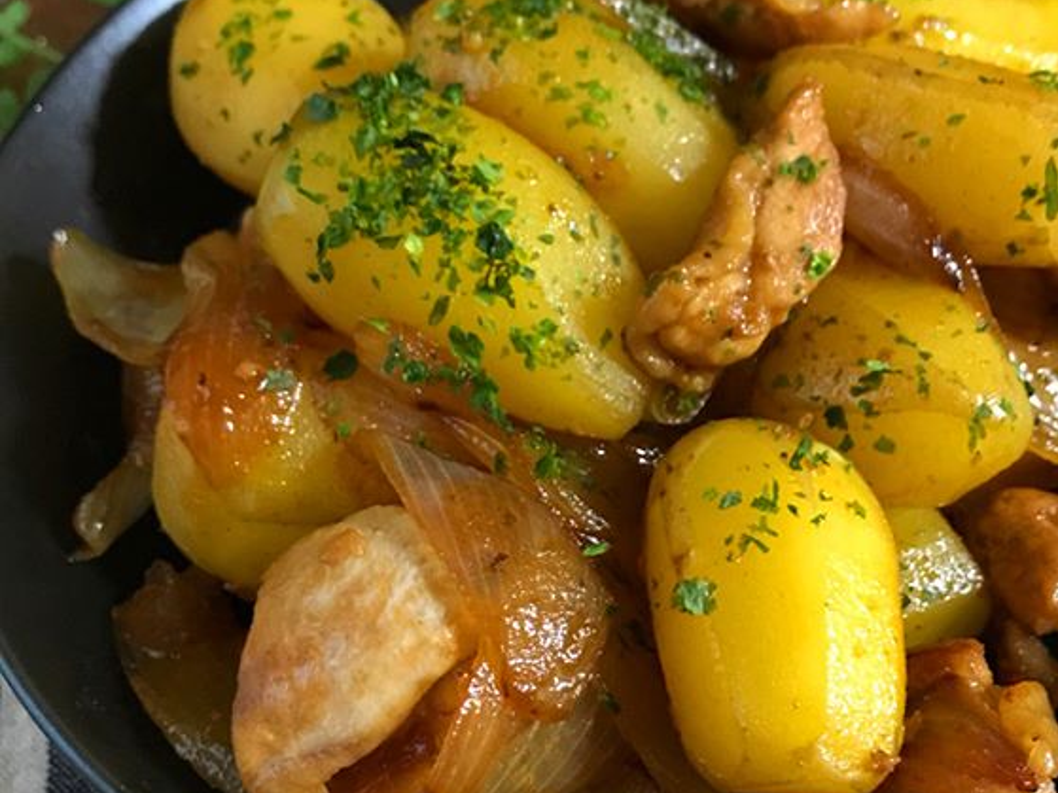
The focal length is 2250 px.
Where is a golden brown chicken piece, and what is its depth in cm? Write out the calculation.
Location: (748, 254)
Opposite edges: (669, 383), (820, 99)
Apparent size = √((820 − 669)² + (383 − 99)²) = 322 px
True size ≈ 4.2 cm
Depth = focal length × true size / apparent size = 2250 × 4.2 / 322 = 29.3 cm
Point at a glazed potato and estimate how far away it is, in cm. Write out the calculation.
Location: (457, 248)
Opposite edges: (294, 123), (646, 392)
Apparent size = √((646 − 294)² + (392 − 123)²) = 443 px
True size ≈ 5.8 cm
Depth = focal length × true size / apparent size = 2250 × 5.8 / 443 = 29.5 cm
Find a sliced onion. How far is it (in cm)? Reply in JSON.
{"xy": [197, 727], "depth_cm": 29.1}
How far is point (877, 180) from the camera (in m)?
0.306
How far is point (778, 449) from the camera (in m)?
0.288
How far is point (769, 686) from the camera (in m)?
0.274
